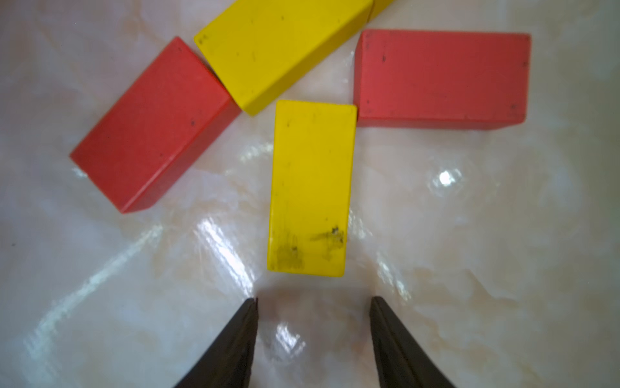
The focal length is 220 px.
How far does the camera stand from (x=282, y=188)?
0.083 m

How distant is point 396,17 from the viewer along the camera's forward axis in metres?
0.094

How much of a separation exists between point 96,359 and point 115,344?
0.037 ft

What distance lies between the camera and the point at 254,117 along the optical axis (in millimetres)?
96

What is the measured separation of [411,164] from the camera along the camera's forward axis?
97 mm

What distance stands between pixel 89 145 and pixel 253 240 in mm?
72

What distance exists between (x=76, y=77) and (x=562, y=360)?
0.253 metres

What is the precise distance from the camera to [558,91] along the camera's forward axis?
96 mm

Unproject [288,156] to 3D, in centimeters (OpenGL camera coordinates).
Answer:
(-0.9, 1.1, -8.3)

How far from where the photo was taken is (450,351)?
10.2cm

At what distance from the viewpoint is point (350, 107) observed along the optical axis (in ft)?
0.266

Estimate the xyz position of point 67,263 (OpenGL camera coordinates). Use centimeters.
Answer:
(-11.2, -3.3, -10.0)

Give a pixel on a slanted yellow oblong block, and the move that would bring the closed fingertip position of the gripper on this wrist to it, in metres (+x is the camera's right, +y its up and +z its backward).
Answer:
(310,188), offset (-0.001, 0.050, 0.012)

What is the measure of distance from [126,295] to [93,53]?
3.98 inches

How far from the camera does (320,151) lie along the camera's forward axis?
0.083 m

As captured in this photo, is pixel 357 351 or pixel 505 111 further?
pixel 357 351

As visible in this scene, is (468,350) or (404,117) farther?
(468,350)
